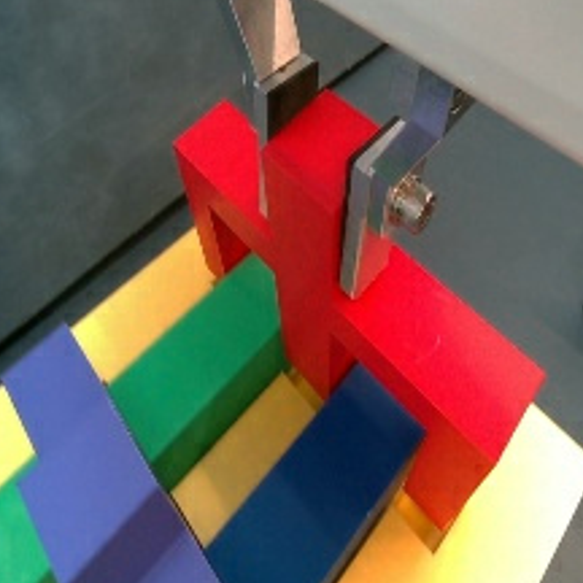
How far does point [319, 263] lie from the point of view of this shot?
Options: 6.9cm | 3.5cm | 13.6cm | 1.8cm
13.6cm
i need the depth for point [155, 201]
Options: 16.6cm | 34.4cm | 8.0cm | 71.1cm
34.4cm
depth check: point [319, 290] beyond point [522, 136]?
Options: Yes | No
No
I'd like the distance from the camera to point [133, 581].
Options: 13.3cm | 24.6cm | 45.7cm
13.3cm
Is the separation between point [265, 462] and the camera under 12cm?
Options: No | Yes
No
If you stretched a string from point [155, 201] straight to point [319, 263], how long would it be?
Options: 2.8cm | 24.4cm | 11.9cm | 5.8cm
24.4cm
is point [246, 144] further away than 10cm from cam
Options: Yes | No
Yes
